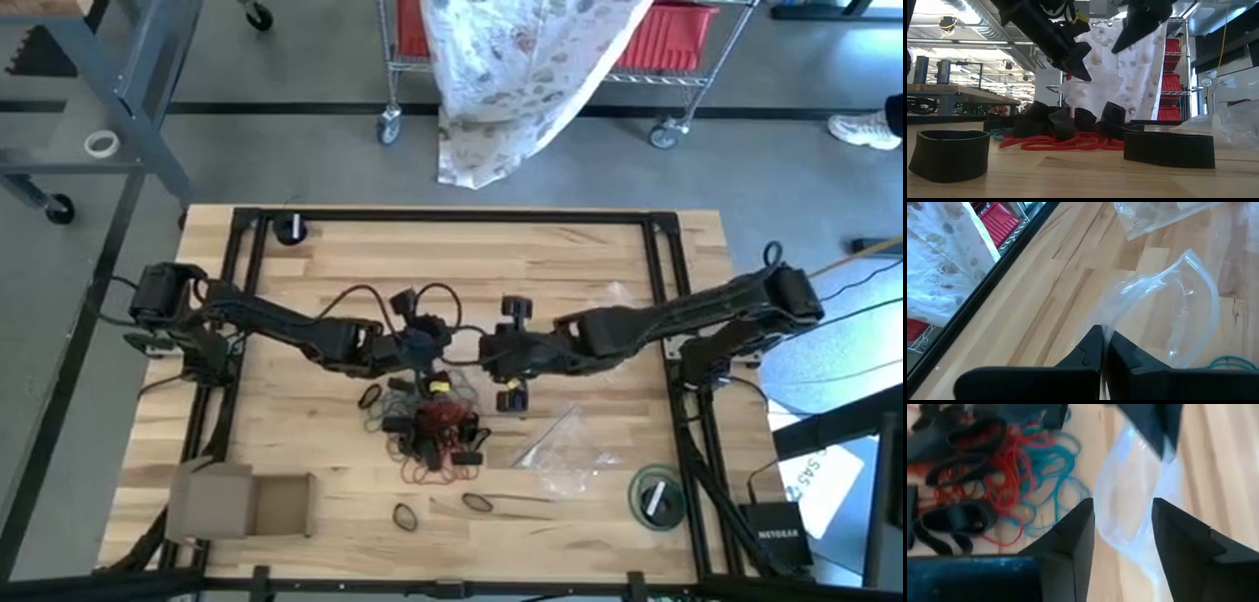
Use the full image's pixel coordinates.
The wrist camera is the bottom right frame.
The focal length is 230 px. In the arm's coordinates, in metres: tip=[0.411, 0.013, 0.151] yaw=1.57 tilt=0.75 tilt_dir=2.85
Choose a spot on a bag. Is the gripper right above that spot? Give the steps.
Bag: at (1125, 494)
Where the gripper would land: (1074, 538)
Gap right in the picture ~ 0.062 m
Gap up in the picture ~ 0.055 m
Picture right, in the arm's axes = (cos(yaw), sin(yaw)) = (cos(1.57), sin(1.57)) = (0.001, 1.000)
Picture up, in the arm's axes = (-sin(yaw), cos(yaw)) = (-1.000, 0.001)
Move = gap right * picture right + gap up * picture up = 0.062 * (0.001, 1.000) + 0.055 * (-1.000, 0.001) = (-0.055, 0.062) m
New position = tip + move = (0.411, 0.013) + (-0.055, 0.062) = (0.356, 0.075) m
Distance to move = sqrt((-0.055)**2 + 0.062**2) = 0.083 m
Lined up (within 0.02 m)? 0.083 >= 0.02, so no
